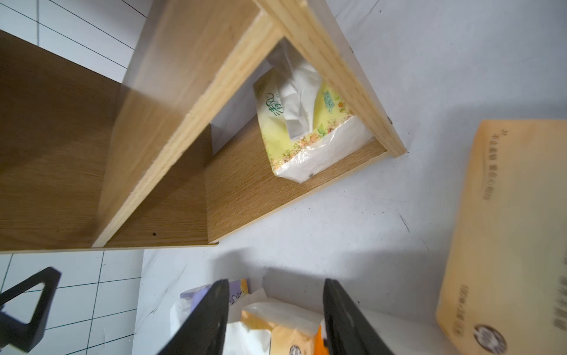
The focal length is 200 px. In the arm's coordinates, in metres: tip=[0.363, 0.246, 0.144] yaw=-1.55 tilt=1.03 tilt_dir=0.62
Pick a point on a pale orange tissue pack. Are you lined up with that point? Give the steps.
Pale orange tissue pack: at (503, 298)
Spot straight below the gripper: (371, 272)
Offset right in the picture ≈ 0.078 m
Offset up in the picture ≈ -0.003 m
Picture right, in the arm's axes = (cos(yaw), sin(yaw)) = (cos(-1.55), sin(-1.55)) = (0.021, -1.000)
Picture up, in the arm's axes = (-sin(yaw), cos(yaw)) = (1.000, 0.021)
Move = offset right × picture right + offset up × picture up = 0.078 × (0.021, -1.000) + (-0.003) × (1.000, 0.021) = (-0.001, -0.078) m
New position = tip + move = (0.363, 0.246) + (-0.001, -0.078) = (0.362, 0.168) m
Length of the move = √((-0.001)² + (-0.078)²) = 0.078 m
Lined up (within 0.02 m)? 0.078 ≥ 0.02, so no
